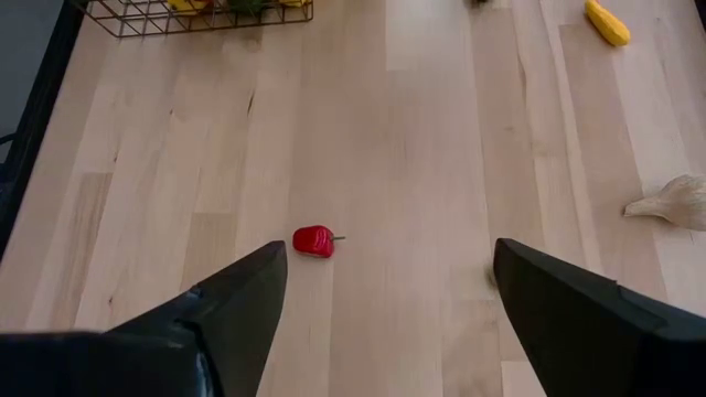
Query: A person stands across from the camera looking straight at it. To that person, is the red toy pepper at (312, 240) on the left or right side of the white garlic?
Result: right
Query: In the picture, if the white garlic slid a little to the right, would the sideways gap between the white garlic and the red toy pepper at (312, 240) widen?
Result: yes
